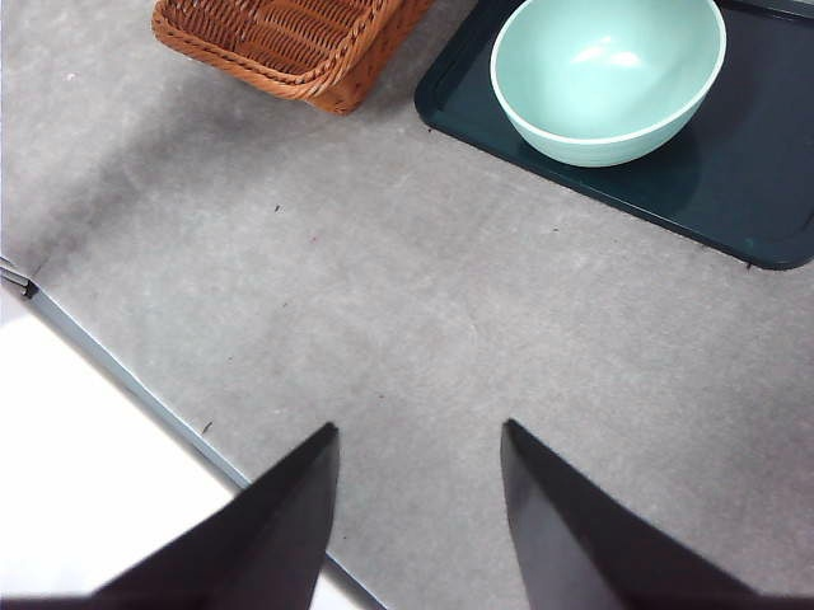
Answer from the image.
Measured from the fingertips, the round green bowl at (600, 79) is 32.0 cm away.
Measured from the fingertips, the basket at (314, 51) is 39.8 cm away.
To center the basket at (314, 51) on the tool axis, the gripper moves 7.9 cm to the left and 9.3 cm up.
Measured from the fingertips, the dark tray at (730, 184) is 27.9 cm away.
